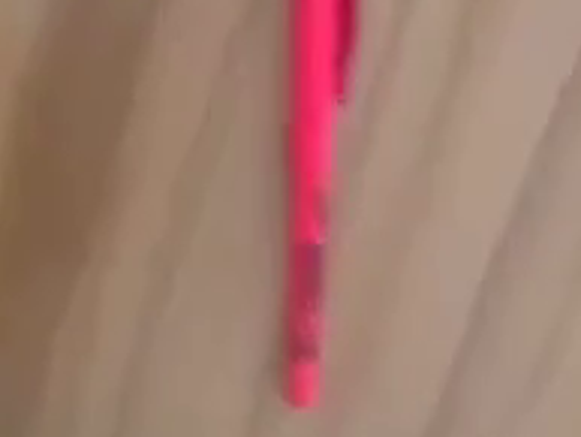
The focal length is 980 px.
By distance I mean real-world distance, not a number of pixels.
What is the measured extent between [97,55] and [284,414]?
114 mm

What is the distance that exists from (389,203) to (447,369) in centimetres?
5.5

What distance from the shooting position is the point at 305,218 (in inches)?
10.72

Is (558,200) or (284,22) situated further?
(558,200)

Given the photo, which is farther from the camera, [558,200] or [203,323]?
[558,200]

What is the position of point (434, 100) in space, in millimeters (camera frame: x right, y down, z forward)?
(40, -32, 286)

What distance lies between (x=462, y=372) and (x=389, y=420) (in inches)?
1.05

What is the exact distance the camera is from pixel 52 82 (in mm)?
255

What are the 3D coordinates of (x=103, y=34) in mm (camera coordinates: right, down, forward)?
(-49, -47, 257)

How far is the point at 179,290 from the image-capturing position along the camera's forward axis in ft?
0.890

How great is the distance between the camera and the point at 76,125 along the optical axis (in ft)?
0.845

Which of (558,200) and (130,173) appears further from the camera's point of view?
(558,200)

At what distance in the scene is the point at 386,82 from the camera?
281 millimetres

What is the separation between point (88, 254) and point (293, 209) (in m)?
0.058

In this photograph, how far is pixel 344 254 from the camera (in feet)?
0.932

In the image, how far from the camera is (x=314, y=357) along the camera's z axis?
0.918 feet

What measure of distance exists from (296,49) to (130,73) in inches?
1.74

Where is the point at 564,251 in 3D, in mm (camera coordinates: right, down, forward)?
(82, 11, 304)

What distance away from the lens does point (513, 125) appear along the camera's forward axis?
11.55 inches

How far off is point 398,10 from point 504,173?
57 mm

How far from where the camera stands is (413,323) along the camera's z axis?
293mm
